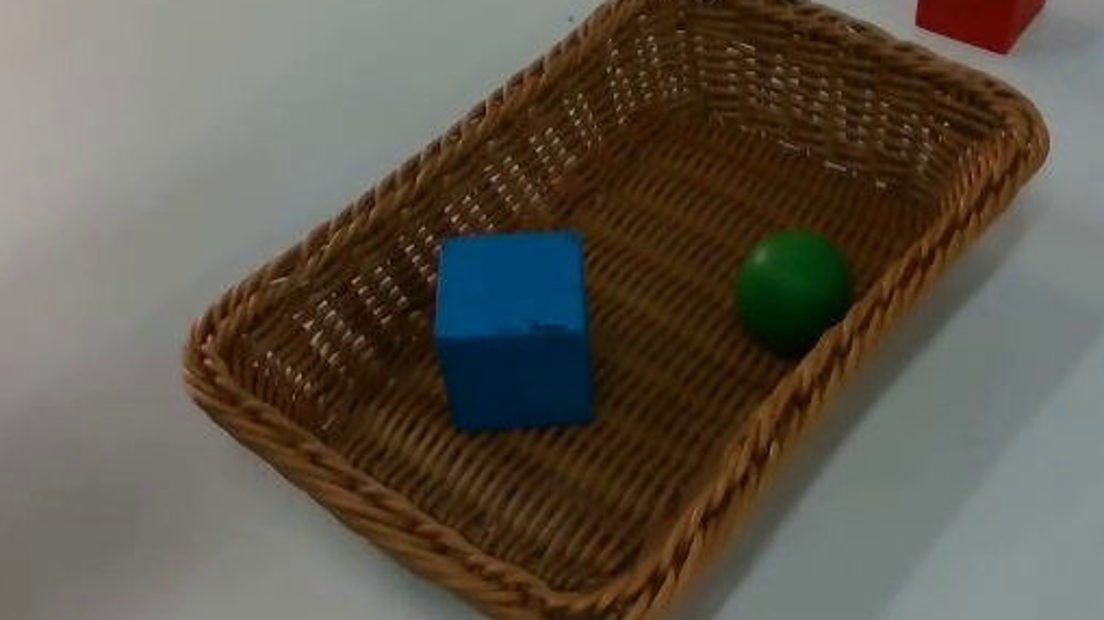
which is narrower irl: the basket at (714, 111) or the blue cube at (512, 337)?
Options: the blue cube | the basket
the blue cube
Keeping the green ball where it is, which way must the blue cube at (512, 337) be moved to reach it, right or left?
Options: right | left
right
Is the basket at (714, 111) found to the left or right of the blue cube at (512, 337) in this wrist-cam image?
Options: right | left
right
If the basket at (714, 111) is your reference, is the blue cube at (512, 337) up or down in this image?
Options: down | up
down
To be placed on the green ball, does the basket at (714, 111) have to go down or up in the frame?
Options: down | up
down
